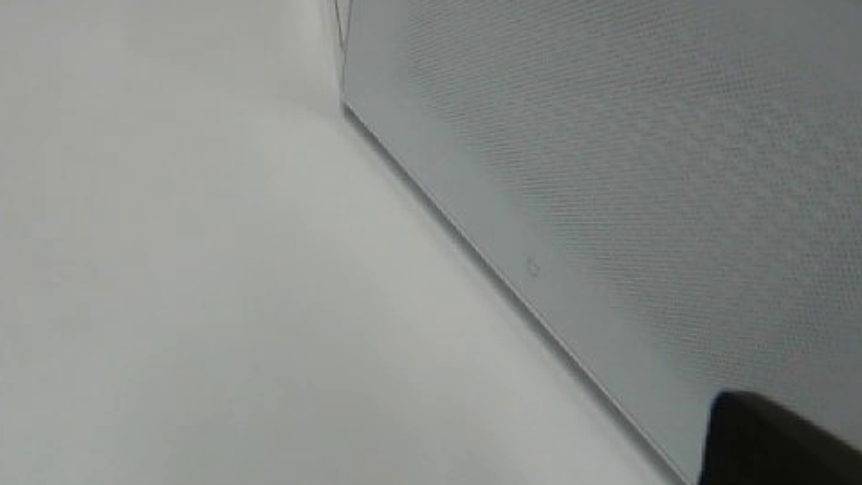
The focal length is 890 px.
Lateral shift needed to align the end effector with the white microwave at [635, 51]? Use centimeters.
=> Right by 10.7 cm
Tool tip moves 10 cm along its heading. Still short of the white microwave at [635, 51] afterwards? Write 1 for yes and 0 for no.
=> 1
